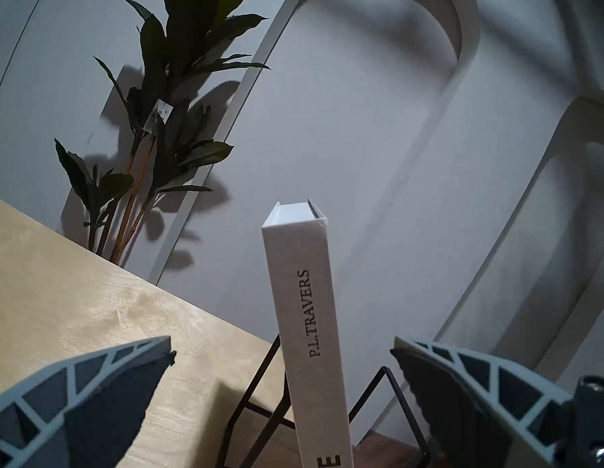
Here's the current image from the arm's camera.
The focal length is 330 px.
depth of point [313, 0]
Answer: 1.46 metres.
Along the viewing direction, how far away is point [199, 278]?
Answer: 1.65 metres.
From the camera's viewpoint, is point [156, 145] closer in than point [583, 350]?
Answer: Yep.
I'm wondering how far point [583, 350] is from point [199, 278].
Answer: 2.06 metres.
